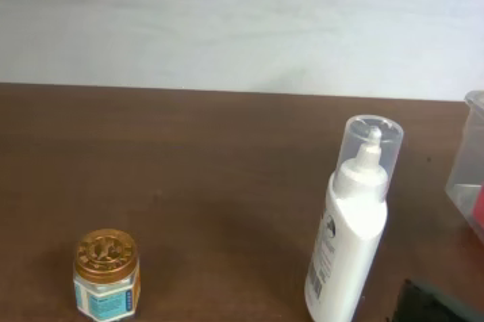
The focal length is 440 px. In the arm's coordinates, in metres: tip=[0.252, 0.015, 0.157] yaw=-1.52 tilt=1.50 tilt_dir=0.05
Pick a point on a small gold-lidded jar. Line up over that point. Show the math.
Small gold-lidded jar: at (107, 282)
Going straight down, the gripper lands: below the image
Error right in the image ~ -0.043 m
Error up in the image ~ 0.124 m
Image right, in the arm's axes = (cos(yaw), sin(yaw)) = (cos(-1.52), sin(-1.52)) = (0.051, -0.999)
Image up, in the arm's axes = (-sin(yaw), cos(yaw)) = (0.999, 0.051)
Move = error right * image right + error up * image up = -0.043 * (0.051, -0.999) + 0.124 * (0.999, 0.051) = (0.122, 0.049) m
Target = tip + move = (0.252, 0.015) + (0.122, 0.049) = (0.374, 0.064) m
Length of the move = sqrt(0.122**2 + 0.049**2) = 0.131 m
Already lined up (within 0.02 m)? 0.131 >= 0.02, so no
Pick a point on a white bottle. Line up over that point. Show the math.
White bottle: at (356, 210)
Going straight down, the gripper lands: below the image
Error right in the image ~ 0.095 m
Error up in the image ~ 0.125 m
Image right, in the arm's axes = (cos(yaw), sin(yaw)) = (cos(-1.52), sin(-1.52)) = (0.051, -0.999)
Image up, in the arm's axes = (-sin(yaw), cos(yaw)) = (0.999, 0.051)
Move = error right * image right + error up * image up = 0.095 * (0.051, -0.999) + 0.125 * (0.999, 0.051) = (0.130, -0.089) m
Target = tip + move = (0.252, 0.015) + (0.130, -0.089) = (0.382, -0.074) m
Length of the move = sqrt(0.130**2 + (-0.089)**2) = 0.158 m
Already lined up (within 0.02 m)? 0.158 >= 0.02, so no
